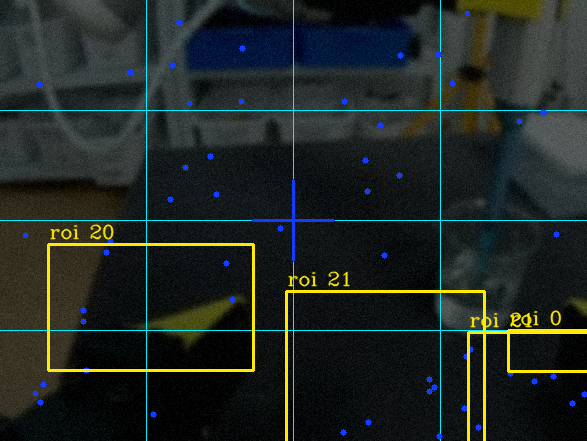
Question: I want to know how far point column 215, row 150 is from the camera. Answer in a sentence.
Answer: The camera sees point column 215, row 150 at a depth of 546 millimetres.

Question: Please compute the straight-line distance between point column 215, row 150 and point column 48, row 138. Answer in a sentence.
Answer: Measured point to point, point column 215, row 150 and point column 48, row 138 are 1547 millimetres apart.

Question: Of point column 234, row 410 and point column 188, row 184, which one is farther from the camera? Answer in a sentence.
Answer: In terms of distance to the camera, between point column 188, row 184 and point column 234, row 410 the larger belongs to point column 188, row 184.

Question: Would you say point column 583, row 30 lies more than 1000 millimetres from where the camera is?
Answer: Yes.

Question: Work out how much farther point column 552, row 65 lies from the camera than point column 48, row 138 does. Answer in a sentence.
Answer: The additional distance from the camera to point column 552, row 65, beyond point column 48, row 138, is 371 millimetres.

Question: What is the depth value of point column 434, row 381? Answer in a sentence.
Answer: Point column 434, row 381 lies at roughly 266 millimetres from the camera.

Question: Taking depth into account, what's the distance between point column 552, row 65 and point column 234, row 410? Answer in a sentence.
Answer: Taking depth into account, point column 552, row 65 and point column 234, row 410 are 2557 millimetres apart.

